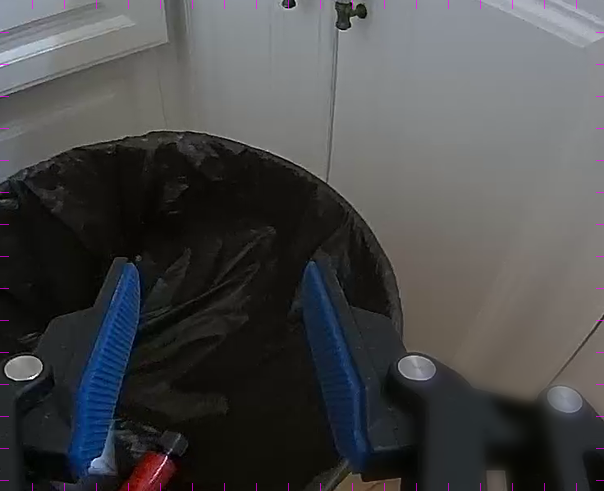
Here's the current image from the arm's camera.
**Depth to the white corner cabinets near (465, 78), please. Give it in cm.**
35.4

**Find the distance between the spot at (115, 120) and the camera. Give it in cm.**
79.9

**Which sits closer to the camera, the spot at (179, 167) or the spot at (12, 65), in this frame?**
spot at (179, 167)

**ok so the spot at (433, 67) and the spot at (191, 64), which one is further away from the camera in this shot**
spot at (191, 64)

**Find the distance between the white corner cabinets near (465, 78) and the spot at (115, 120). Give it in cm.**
63.3

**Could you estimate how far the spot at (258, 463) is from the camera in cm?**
27.3

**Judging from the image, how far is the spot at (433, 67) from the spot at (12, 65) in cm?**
55.6

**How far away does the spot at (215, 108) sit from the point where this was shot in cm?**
74.7

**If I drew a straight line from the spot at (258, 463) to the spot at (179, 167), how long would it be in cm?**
19.6

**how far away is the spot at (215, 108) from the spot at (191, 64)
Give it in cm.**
8.5

